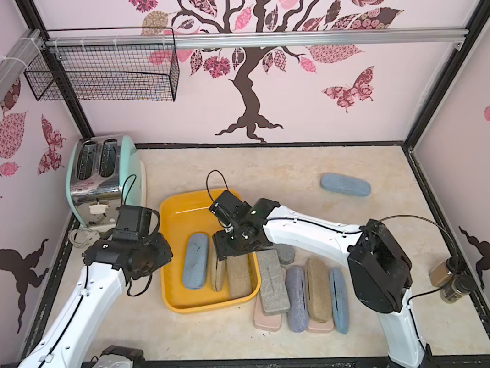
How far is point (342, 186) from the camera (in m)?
1.077
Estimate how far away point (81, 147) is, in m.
0.971
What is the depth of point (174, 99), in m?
0.889
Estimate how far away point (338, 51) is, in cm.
101.7
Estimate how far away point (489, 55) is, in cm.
93.4
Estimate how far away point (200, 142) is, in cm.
127.1
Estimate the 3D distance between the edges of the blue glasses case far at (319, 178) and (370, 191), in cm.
16.3
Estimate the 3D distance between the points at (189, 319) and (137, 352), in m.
0.187
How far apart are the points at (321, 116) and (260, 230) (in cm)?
70.2
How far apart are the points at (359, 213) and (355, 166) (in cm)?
20.0
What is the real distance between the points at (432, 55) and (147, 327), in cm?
114.2
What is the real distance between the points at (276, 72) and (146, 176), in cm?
55.2
